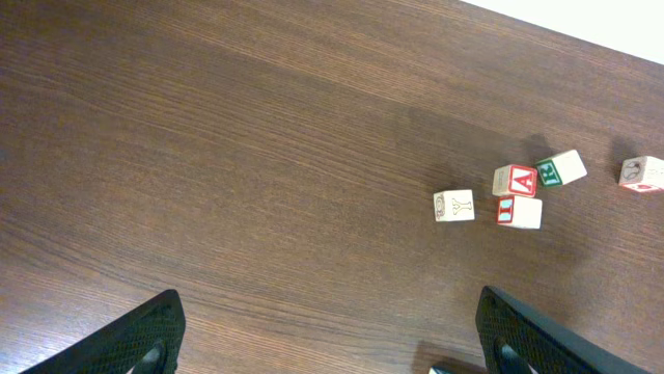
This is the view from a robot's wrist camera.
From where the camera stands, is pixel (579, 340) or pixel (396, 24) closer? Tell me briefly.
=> Pixel (579, 340) is the nearer one.
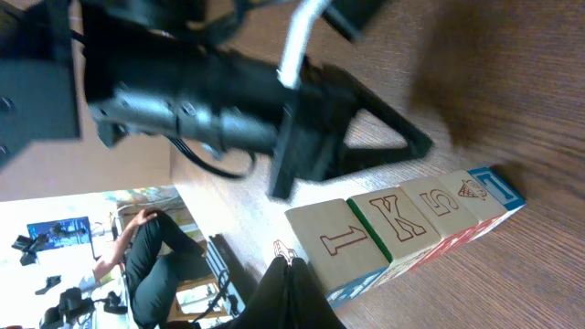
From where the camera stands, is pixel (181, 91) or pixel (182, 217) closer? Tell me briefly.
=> Pixel (181, 91) is the nearer one.
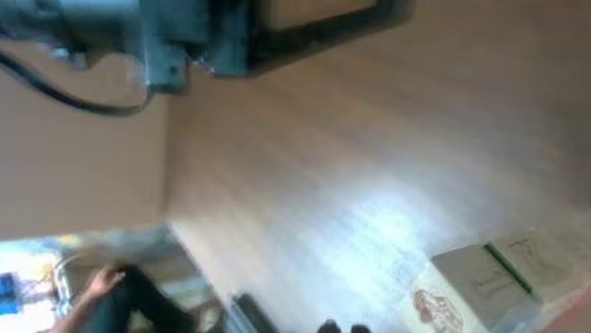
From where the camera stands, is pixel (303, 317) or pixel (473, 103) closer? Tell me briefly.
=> Pixel (473, 103) is the nearer one.
